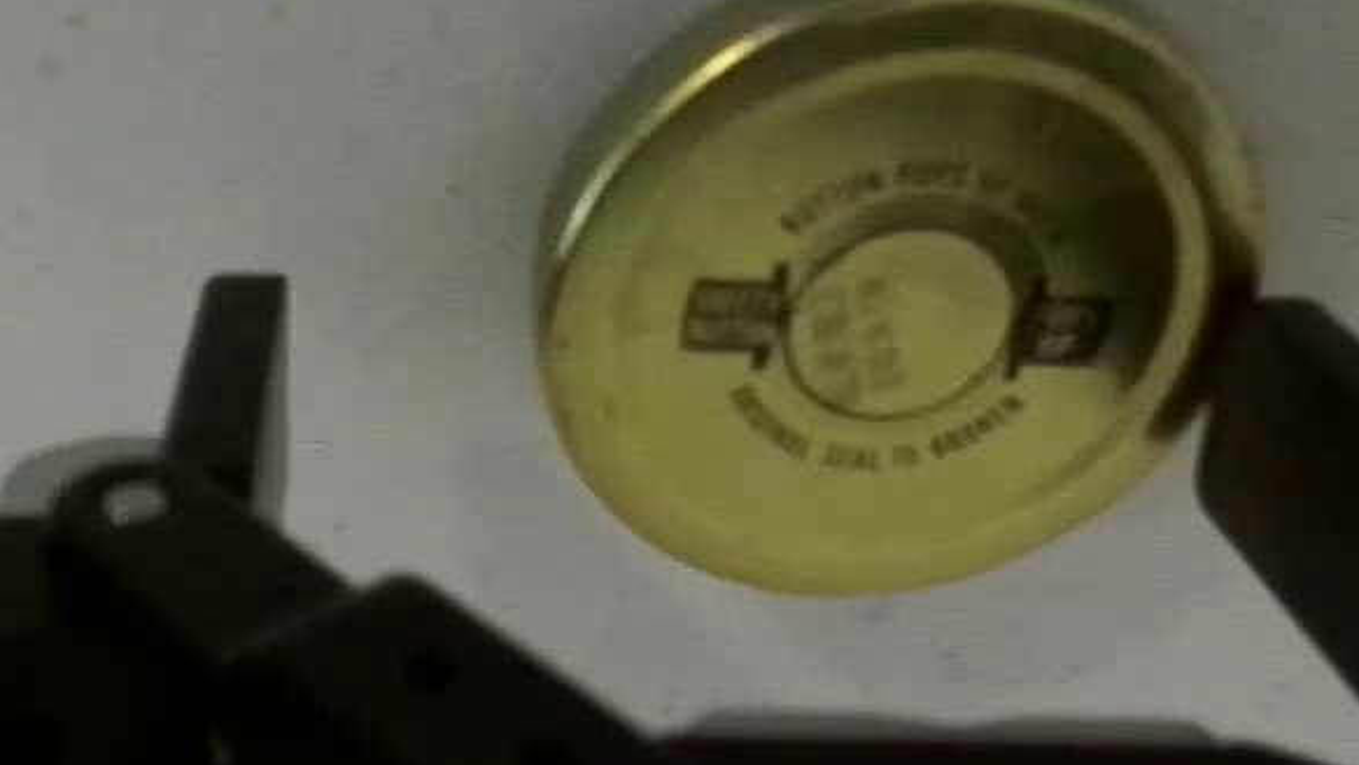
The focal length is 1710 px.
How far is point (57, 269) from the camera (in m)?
0.18
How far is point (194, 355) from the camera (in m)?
0.14
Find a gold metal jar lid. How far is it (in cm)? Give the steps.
Position in the image: (905, 227)
Edge pixels: (541, 271), (1257, 271)
Apparent size = 1257 - 541 = 716 px
Actual size ~ 6.6 cm
Depth = focal length * actual size / apparent size = 1710 * 6.6 / 716 = 15.8 cm
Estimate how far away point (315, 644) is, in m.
0.09
